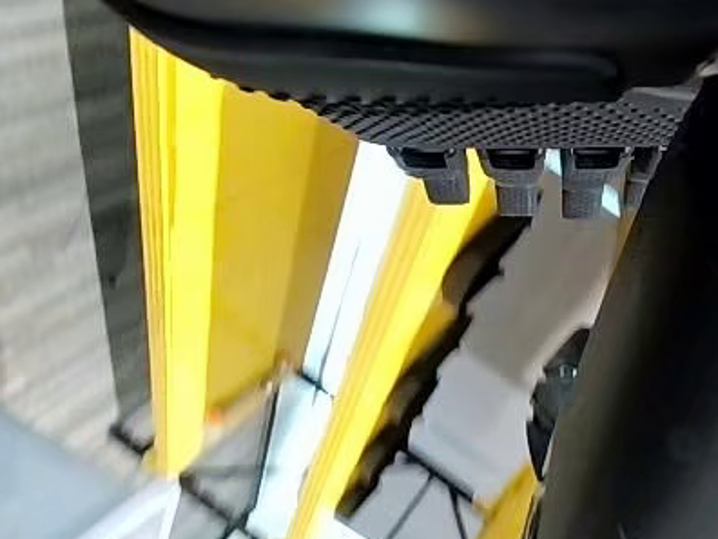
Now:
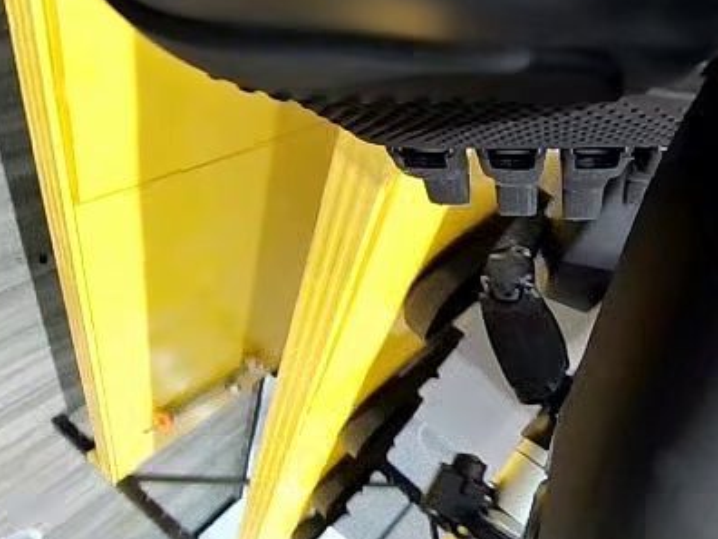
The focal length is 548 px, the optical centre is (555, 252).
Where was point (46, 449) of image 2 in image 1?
[106, 453]
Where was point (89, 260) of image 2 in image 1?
[175, 272]
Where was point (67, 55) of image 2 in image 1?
[179, 112]
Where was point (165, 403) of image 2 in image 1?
[218, 399]
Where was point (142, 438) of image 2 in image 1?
[196, 433]
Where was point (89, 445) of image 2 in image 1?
[143, 446]
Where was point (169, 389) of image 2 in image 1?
[222, 386]
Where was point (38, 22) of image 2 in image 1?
[162, 89]
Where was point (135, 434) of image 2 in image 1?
[191, 429]
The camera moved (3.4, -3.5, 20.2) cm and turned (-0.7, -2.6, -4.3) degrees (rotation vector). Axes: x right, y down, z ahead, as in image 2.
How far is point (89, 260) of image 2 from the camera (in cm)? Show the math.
Same point in image 1: (175, 272)
Lens distortion: small
Without the rotation = (175, 272) rotated by (0.7, 2.6, 4.3) degrees = (211, 238)
Disparity in x = 211 - 89 = 122 px
Pixels from centre = 211 - 555 = -344 px
Depth = (focal length * move right - pixels from centre * move ahead) / disparity = (548 * 3.4 - (-344) * 20.2) / 122 = (1863.2 - (-6948.8)) / 122 = 8812 / 122 = 72.2 cm
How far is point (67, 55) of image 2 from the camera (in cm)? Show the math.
Same point in image 1: (179, 112)
Lens distortion: small
Without the rotation = (179, 112) rotated by (0.7, 2.6, 4.3) degrees = (225, 83)
Disparity in x = 225 - 67 = 158 px
Pixels from centre = 225 - 555 = -330 px
Depth = (focal length * move right - pixels from centre * move ahead) / disparity = (548 * 3.4 - (-330) * 20.2) / 158 = (1863.2 - (-6666)) / 158 = 8529.2 / 158 = 54.0 cm
